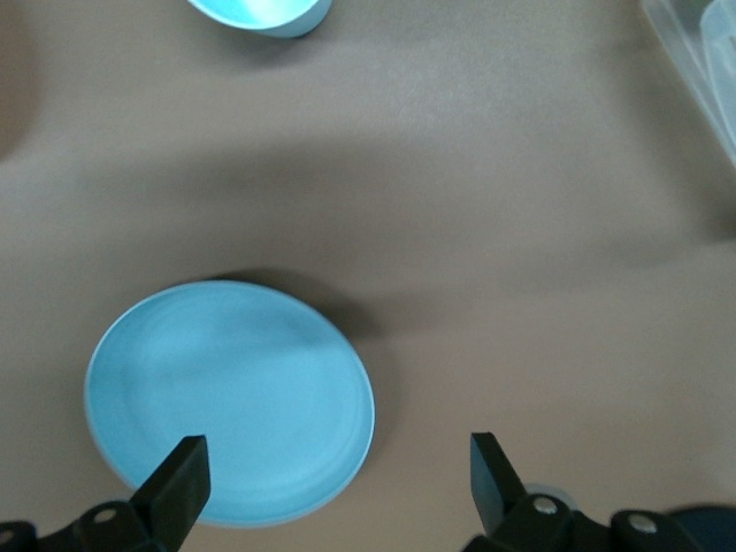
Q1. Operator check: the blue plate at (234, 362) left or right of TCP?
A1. Left

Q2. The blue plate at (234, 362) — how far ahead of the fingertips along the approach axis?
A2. 0.16 meters

